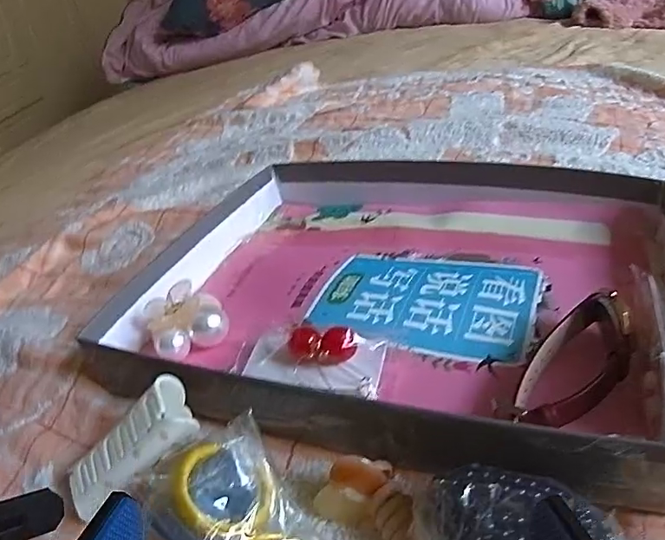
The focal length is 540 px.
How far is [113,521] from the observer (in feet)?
0.305

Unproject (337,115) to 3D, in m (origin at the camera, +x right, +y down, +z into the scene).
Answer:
(0.006, -0.196, 0.656)

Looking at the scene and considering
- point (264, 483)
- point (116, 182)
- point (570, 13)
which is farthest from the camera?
point (570, 13)

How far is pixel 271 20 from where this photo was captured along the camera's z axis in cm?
148.0

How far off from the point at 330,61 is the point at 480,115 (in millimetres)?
631

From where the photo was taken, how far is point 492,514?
0.155 metres

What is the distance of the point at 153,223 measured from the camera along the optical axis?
465 millimetres

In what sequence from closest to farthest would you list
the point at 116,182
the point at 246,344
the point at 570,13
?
the point at 246,344 < the point at 116,182 < the point at 570,13

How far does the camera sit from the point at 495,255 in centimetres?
32.1

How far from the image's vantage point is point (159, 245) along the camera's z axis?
1.430 ft

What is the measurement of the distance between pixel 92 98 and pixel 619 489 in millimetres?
2896

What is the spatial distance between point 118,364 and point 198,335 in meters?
0.049

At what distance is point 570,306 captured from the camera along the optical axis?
0.264m

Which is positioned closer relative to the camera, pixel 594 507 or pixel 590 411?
pixel 594 507

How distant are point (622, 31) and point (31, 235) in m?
1.314

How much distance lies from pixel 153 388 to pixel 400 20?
1.451 meters

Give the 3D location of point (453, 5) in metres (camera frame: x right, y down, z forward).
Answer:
(0.334, -0.761, 1.354)

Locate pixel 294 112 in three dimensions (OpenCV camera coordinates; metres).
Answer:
(-0.051, -0.216, 0.703)

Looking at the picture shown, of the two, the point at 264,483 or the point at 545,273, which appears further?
the point at 545,273

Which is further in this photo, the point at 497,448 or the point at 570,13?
the point at 570,13

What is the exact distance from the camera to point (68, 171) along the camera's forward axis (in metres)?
0.820

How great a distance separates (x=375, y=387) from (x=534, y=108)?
1.565 ft

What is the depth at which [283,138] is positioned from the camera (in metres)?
0.616
